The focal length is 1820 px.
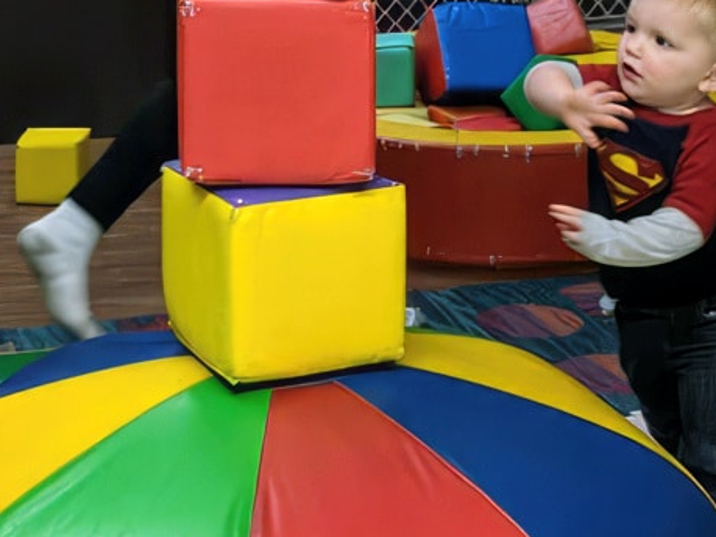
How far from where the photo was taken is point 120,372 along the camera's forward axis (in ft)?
7.46

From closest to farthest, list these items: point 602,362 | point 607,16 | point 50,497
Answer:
point 50,497 < point 602,362 < point 607,16

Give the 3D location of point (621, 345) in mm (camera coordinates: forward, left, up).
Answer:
(2545, -364, -107)

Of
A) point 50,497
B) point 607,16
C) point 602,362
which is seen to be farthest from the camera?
point 607,16

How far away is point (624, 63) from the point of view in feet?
7.65

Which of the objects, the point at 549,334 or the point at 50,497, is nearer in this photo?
the point at 50,497

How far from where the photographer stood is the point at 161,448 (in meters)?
2.10

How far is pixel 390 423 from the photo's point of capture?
2.15 metres

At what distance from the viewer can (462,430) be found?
2154mm

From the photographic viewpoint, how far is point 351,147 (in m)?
2.18

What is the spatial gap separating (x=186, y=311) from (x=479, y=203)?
153cm

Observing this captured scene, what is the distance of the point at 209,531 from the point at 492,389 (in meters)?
0.46

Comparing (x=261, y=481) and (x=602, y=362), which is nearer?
(x=261, y=481)

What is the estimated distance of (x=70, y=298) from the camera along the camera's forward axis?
275 centimetres

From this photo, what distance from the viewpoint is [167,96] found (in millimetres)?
2700

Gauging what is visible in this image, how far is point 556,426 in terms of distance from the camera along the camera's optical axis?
7.27ft

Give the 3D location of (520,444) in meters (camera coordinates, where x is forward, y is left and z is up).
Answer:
(2.15, -0.19, -0.21)

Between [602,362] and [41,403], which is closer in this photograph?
[41,403]

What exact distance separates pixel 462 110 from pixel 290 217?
2006 mm

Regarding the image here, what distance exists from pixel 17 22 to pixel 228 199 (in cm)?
280

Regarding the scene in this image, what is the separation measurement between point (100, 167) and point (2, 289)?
1.06m

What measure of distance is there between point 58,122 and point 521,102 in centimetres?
148

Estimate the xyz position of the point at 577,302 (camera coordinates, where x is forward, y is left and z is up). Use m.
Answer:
(3.60, -0.43, -0.07)
